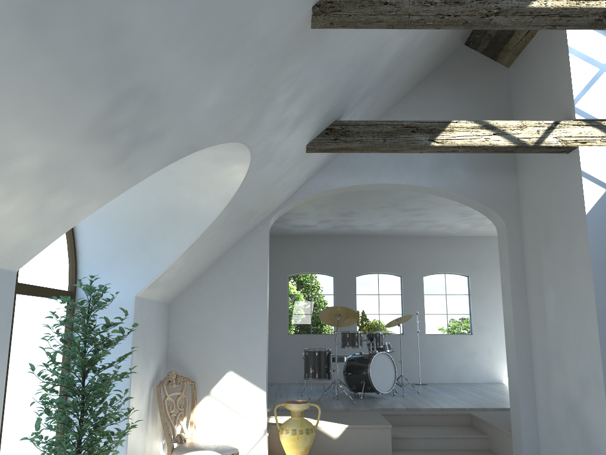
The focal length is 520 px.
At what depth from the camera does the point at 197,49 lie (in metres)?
2.14

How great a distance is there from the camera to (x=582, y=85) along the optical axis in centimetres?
464

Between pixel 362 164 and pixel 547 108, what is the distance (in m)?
1.92

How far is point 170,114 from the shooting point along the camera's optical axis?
2.40 meters

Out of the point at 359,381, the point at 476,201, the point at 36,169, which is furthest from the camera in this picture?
the point at 359,381

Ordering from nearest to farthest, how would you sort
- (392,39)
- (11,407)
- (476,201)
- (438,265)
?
(11,407) → (392,39) → (476,201) → (438,265)

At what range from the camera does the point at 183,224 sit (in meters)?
4.29

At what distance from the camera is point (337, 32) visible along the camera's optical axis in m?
3.06

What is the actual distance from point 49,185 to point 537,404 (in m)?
5.06

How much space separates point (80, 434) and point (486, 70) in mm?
5417

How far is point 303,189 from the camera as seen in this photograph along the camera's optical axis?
5.75m

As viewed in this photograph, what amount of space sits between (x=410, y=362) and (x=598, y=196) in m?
6.67

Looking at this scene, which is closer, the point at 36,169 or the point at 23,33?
the point at 23,33

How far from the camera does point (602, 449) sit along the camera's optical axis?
4173 mm

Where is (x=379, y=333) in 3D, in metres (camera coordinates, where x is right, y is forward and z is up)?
(1.24, 8.58, -1.74)

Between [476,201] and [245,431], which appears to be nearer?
[245,431]

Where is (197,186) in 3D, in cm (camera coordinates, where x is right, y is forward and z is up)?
(-81, 406, 31)

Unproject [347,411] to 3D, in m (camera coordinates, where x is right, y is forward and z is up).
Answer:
(0.59, 6.98, -2.44)

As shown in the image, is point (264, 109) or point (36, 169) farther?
point (264, 109)

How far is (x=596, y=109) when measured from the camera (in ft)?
15.1

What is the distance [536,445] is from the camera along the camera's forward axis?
5258 millimetres

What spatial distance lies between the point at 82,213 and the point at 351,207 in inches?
241

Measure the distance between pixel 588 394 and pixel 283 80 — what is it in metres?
3.60
